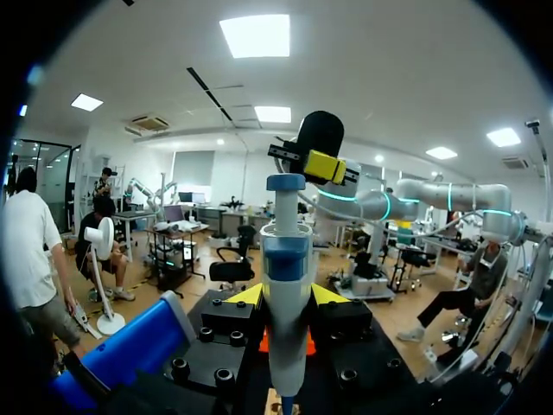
The distance from the camera to the point at (327, 191) is 1.4 ft.
The point at (196, 160) is at a depth of 16.3 ft.
The range from the camera to the point at (257, 134) is 12.0 ft.
